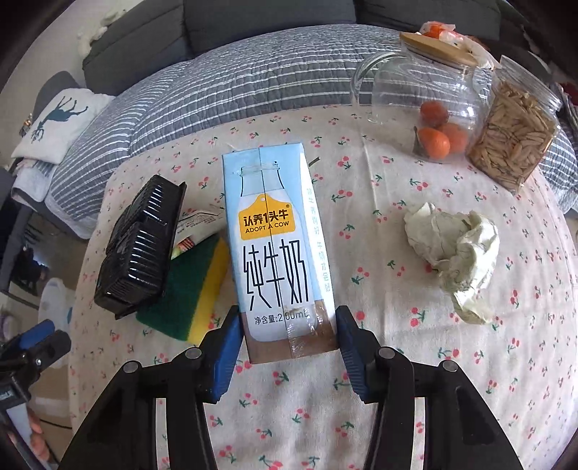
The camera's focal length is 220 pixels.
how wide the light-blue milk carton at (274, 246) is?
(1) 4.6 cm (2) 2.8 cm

(1) 4.6 cm

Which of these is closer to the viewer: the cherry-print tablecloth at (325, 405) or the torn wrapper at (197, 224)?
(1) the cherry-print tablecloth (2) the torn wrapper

(1) the cherry-print tablecloth

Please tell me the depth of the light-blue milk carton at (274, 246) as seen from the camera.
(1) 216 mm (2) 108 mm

(2) 108 mm

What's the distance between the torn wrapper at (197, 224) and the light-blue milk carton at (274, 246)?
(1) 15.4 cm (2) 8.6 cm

(2) 8.6 cm

